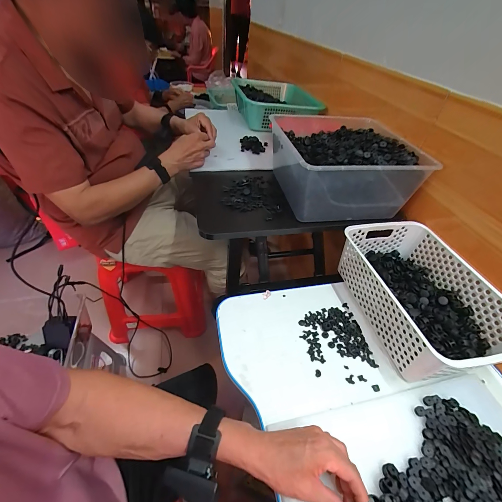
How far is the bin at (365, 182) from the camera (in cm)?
64.6
